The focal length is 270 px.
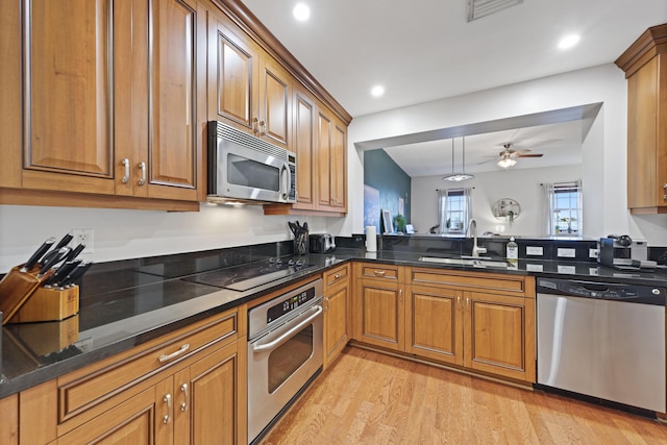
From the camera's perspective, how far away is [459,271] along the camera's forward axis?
83.0 inches

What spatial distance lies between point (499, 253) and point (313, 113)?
86.0 inches

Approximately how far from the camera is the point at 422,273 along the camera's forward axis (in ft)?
7.34

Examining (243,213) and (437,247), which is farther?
(437,247)

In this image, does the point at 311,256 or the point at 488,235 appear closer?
the point at 311,256

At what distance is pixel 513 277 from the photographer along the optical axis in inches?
76.5

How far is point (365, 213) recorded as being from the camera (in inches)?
152

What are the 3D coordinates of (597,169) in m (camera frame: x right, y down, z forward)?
(2.18, -0.44, 2.19)

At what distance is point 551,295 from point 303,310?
67.2 inches

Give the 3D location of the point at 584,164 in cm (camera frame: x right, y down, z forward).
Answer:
(225, -52, 239)

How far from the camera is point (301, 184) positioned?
7.34 feet

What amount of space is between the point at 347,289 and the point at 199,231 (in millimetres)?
1356

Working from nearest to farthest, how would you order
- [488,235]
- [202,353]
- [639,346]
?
[202,353], [639,346], [488,235]

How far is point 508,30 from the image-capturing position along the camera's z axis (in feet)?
5.60

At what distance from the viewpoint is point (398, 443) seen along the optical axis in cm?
151

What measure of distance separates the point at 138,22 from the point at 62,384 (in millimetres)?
1333

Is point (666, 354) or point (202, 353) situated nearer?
point (202, 353)

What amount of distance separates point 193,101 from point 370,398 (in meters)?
2.15

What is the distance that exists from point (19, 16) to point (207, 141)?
0.70 m

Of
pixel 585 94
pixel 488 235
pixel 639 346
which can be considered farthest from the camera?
pixel 488 235

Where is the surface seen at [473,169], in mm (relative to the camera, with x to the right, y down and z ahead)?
(3455, -1310, 6559)

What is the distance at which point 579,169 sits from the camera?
20.2 feet

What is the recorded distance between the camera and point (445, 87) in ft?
7.88
